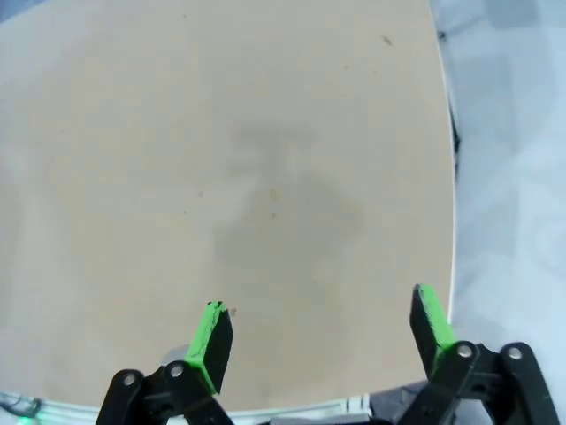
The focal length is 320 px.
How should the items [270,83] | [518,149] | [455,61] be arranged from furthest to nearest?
1. [455,61]
2. [518,149]
3. [270,83]

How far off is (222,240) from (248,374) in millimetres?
168

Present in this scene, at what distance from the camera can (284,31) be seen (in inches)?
12.51

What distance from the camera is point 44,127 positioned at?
32.6 cm

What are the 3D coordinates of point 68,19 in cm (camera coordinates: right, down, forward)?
(-28.7, -27.8, 30.9)

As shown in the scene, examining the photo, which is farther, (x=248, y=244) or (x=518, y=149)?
(x=518, y=149)

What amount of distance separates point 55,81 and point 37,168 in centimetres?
11.6

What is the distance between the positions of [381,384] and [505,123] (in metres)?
0.91

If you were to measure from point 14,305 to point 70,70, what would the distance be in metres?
0.34

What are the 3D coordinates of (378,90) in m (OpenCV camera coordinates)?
(0.112, -0.146, 0.326)

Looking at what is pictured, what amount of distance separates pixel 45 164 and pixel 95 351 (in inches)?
9.92

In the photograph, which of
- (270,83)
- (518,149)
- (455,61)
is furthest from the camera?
(455,61)

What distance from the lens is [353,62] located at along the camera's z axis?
322mm

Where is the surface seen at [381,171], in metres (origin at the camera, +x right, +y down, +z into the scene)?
(0.113, -0.056, 0.337)

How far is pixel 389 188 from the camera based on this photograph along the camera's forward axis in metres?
0.34

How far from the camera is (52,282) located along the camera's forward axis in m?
0.35

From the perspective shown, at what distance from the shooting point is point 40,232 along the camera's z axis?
0.34 m

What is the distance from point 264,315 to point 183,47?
319 mm

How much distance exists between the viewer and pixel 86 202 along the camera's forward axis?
0.34 meters

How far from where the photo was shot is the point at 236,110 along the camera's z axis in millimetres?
328

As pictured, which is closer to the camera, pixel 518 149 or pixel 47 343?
pixel 47 343

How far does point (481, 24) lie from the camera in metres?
0.78

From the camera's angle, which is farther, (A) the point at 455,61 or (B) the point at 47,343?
(A) the point at 455,61
